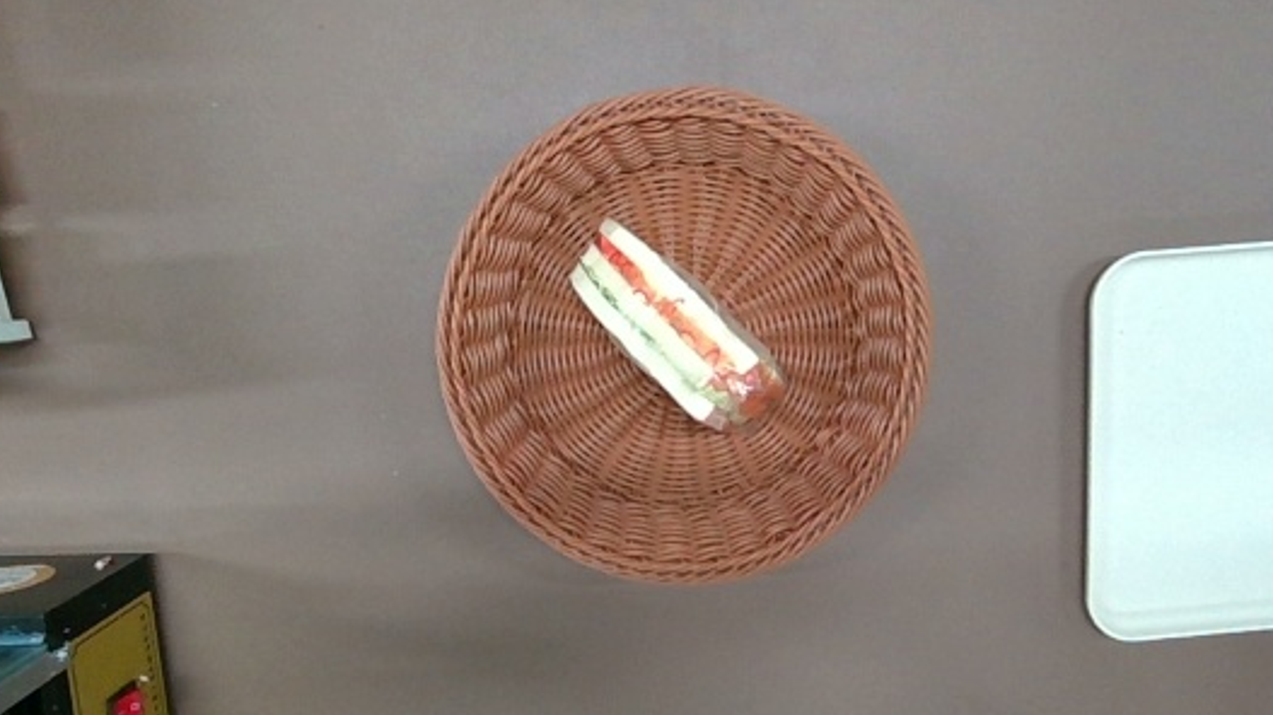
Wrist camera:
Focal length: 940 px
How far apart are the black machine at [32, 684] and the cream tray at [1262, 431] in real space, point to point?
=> 76.7cm
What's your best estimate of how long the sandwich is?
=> 13.4cm
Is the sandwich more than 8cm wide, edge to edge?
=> no
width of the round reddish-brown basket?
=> 29.2cm
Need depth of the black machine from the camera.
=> 50.8cm
